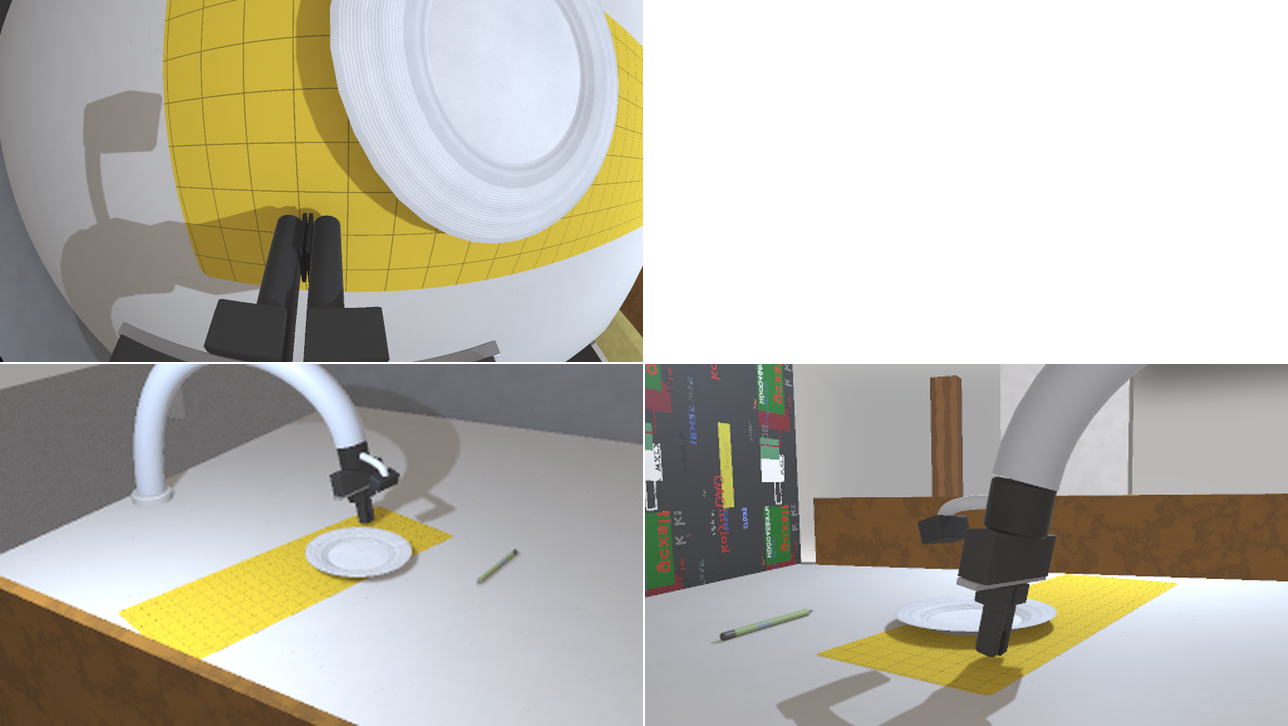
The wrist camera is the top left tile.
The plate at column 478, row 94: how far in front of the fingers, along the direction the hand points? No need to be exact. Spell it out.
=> One centimetre.
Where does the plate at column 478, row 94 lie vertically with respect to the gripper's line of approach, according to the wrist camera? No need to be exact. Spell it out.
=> Up: seven centimetres.
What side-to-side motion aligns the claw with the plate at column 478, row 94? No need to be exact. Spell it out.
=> Right: eight centimetres.
